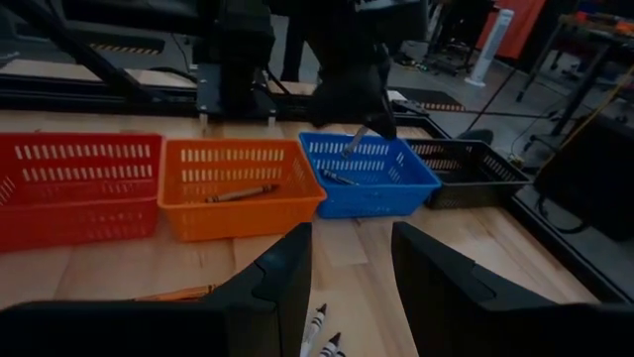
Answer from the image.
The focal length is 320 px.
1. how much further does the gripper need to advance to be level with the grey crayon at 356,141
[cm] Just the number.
31.7
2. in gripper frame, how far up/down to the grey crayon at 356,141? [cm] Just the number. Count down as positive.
4.6
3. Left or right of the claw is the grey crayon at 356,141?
right
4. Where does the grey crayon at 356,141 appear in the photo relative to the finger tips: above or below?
above
